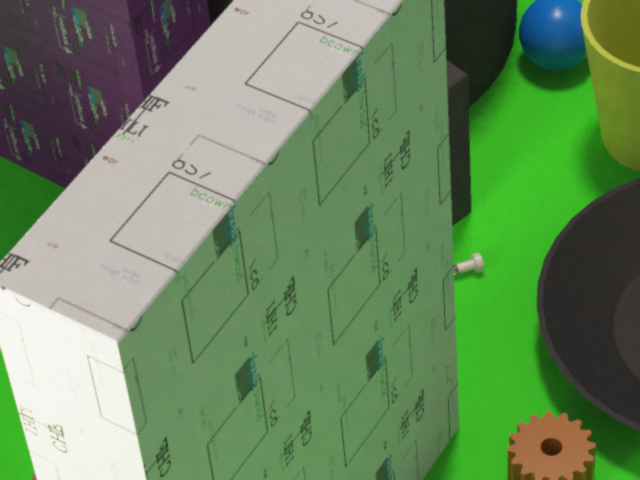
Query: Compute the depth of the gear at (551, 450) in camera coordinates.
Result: The gear at (551, 450) sits 107.5 centimetres from the camera.
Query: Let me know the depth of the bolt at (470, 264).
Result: The photo places the bolt at (470, 264) at a depth of 115.7 centimetres.
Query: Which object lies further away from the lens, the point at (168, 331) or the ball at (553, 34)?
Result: Comparing how far the point at (168, 331) and the ball at (553, 34) are from the camera, the farther is the ball at (553, 34).
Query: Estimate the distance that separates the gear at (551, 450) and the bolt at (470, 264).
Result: The distance of the gear at (551, 450) from the bolt at (470, 264) is about 12.1 centimetres.
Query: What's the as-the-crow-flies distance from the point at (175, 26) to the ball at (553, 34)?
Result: The distance from the point at (175, 26) to the ball at (553, 34) is 21.8 centimetres.
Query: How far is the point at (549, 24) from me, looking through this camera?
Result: Looking through the camera, the point at (549, 24) is about 121.9 centimetres away.
